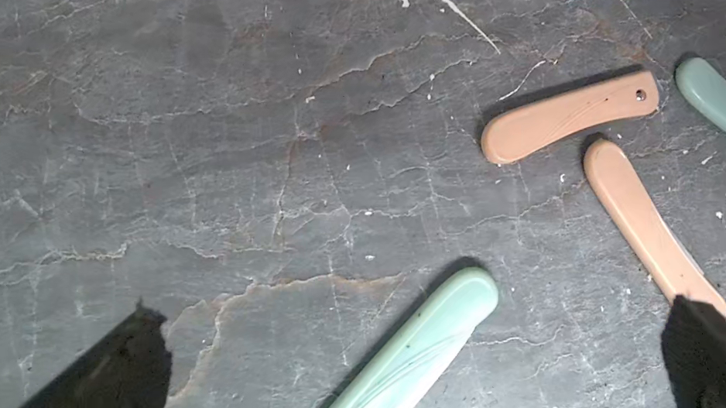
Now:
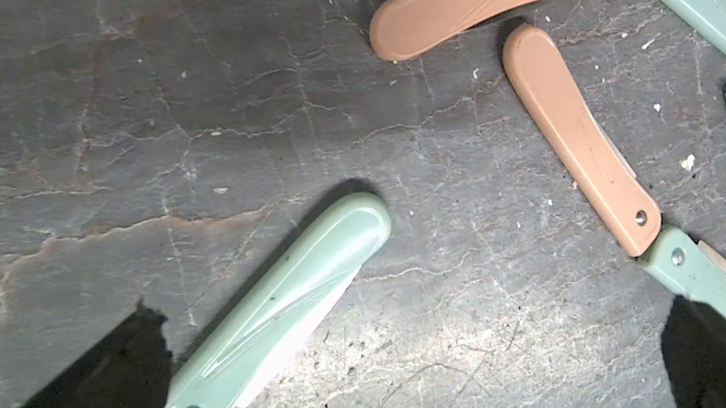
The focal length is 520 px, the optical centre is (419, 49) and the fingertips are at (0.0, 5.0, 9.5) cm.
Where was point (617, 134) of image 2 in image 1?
[684, 235]
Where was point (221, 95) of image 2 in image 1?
[373, 184]
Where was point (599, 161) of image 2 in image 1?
[669, 256]
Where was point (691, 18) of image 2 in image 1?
out of view
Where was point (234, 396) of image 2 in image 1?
out of view
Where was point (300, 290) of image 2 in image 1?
[427, 342]
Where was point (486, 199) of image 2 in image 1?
[573, 283]
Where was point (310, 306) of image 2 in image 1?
[435, 356]
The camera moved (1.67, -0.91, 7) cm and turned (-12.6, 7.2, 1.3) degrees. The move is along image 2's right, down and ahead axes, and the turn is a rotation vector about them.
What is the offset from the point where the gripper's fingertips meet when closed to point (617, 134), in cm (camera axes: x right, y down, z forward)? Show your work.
Match in image 1: (684, 235)
Lens distortion: small, but non-square pixels can throw off triangulation
Depth by eye ≈ 22.2 cm
Right of the camera ≈ 8.4 cm
Down from the camera ≈ 3.4 cm
From the fingertips = (right, down, depth) - fingertips = (8.4, 3.4, 22.2) - (0.0, 5.0, 9.5) = (8.4, -1.6, 12.7) cm
Is that point where the fingertips would close? no
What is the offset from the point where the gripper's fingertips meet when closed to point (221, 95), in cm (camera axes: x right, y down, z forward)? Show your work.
Match in image 1: (373, 184)
Lens distortion: small
Corrected for the turn = (373, 184) rotated by (12.6, -7.2, -1.3) degrees = (310, 70)
Disparity in x = 310 - 221 = 89 px
Pixels from centre = 310 - 419 = -109 px
Depth = (focal length · move right - pixels from centre · move ahead) / disparity = (520 · 1.67 - (-109) · 7) / 89 = (868.4 - (-763)) / 89 = 1631.4 / 89 = 18.3 cm
Right of the camera = (x - centre x) · depth / focal length = (221 - 419) · 18.3 / 520 = -7.0 cm
Down from the camera = (y - centre y) · depth / focal length = (95 - 49) · 18.3 / 520 = 1.6 cm
From the fingertips = (right, down, depth) - fingertips = (-7.0, 1.6, 18.3) - (0.0, 5.0, 9.5) = (-7.0, -3.4, 8.8) cm
Is that point where the fingertips would close? no
